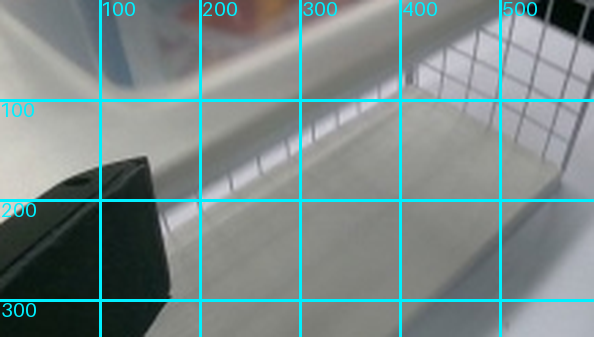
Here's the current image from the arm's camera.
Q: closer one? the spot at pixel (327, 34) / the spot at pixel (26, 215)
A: The spot at pixel (26, 215)
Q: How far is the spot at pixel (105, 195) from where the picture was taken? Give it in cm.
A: 8.6cm
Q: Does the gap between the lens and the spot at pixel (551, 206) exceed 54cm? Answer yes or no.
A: No
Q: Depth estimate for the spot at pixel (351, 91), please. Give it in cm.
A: 19.7cm
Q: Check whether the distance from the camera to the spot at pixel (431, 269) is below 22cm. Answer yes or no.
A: No
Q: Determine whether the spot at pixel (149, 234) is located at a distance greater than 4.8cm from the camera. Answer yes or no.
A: Yes
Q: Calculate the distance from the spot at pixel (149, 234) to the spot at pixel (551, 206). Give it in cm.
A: 37.8cm
